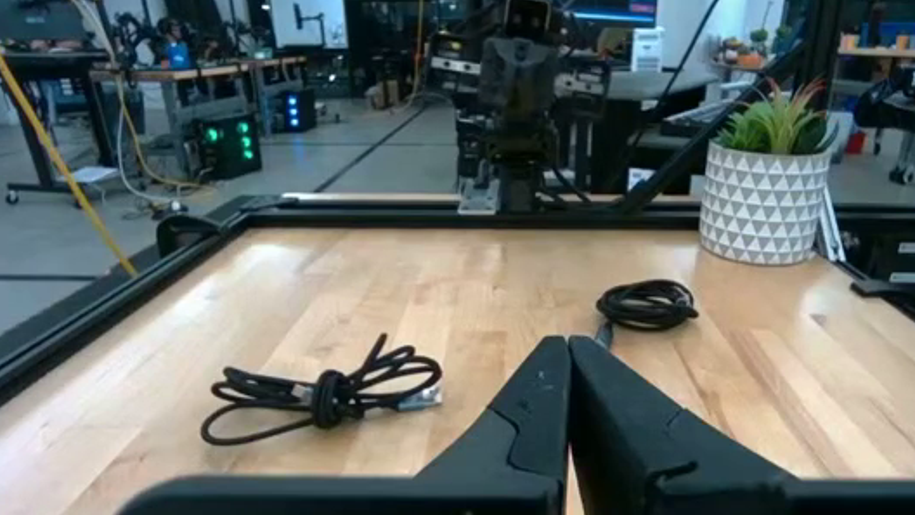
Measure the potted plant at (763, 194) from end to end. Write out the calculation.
Actual size ≈ 19.6 cm
Edge pixels: (754, 263), (779, 90)
Apparent size = sqrt((779 - 754)^2 + (263 - 90)^2) = 175 px
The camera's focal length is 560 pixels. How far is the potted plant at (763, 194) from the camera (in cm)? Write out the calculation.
Distance from the camera = focal length * actual size / apparent size = 560 * 19.6 / 175 = 62.7 cm
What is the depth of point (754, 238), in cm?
64.1
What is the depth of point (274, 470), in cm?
33.8
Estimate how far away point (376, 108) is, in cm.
638.5
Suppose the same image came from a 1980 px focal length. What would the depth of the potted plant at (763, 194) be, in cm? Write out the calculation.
Distance from the camera = focal length * actual size / apparent size = 1980 * 19.6 / 175 = 221.8 cm
